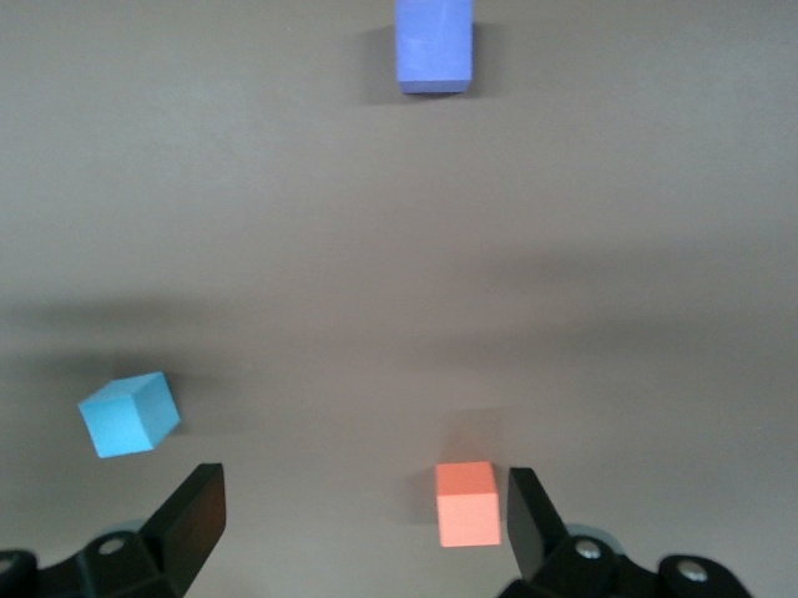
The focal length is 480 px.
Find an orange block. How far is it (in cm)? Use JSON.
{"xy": [466, 485], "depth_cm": 50.8}
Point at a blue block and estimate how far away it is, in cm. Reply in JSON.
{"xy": [131, 414], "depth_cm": 47.7}
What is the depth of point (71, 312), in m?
0.515
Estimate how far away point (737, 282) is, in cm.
48.2
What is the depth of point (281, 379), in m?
0.527
